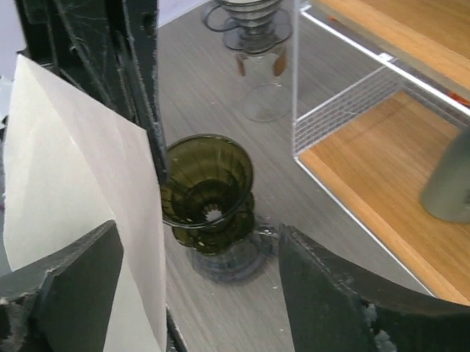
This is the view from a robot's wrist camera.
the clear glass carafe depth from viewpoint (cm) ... 60.5
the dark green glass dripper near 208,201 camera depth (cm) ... 41.2
